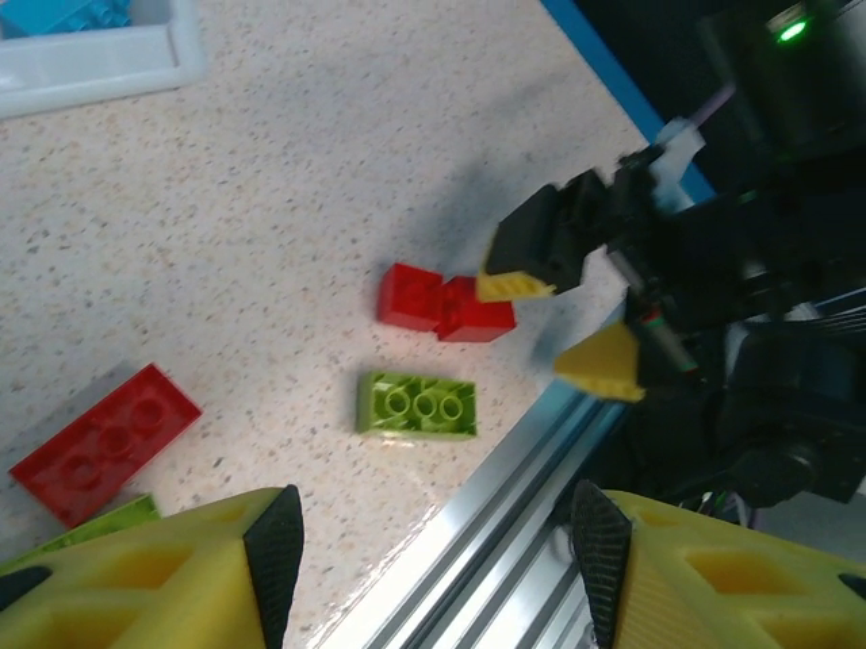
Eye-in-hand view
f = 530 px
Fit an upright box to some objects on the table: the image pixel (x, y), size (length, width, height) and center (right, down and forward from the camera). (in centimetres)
1. green toy block: [390, 404], [6.5, 3.4, 2.3], [-1.1, 4.7, 29.3] cm
2. red toy block: [409, 296], [3.3, 3.2, 2.4], [-1.7, -1.3, 31.2] cm

